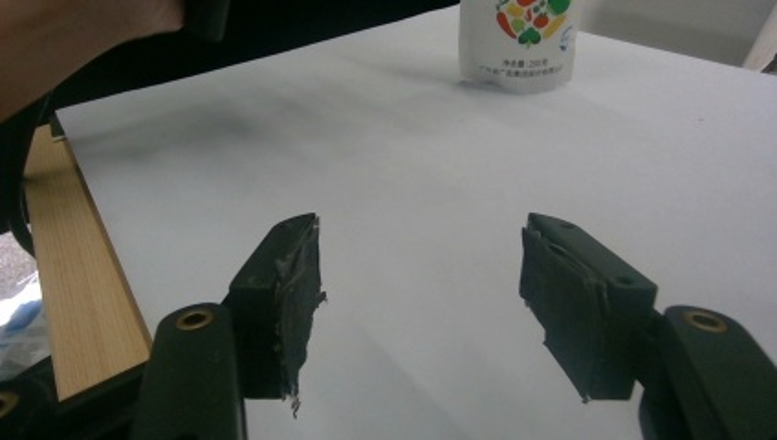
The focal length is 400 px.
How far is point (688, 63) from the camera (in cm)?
37.8
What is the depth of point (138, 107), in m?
0.34
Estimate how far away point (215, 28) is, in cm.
26.3
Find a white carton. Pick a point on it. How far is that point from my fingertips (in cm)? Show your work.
Where the fingertips would meet: at (419, 243), depth ≈ 11.2 cm
White carton: at (519, 43), depth ≈ 31.0 cm
Ahead = object depth - fingertip depth = 31.0 - 11.2 = 19.8 cm
Right of the fingertips ≈ 9.4 cm
Down from the fingertips ≈ -14.4 cm
Total distance = √(ahead² + right² + down²) = √(19.8² + 9.4² + (-14.4)²) = 26.2 cm
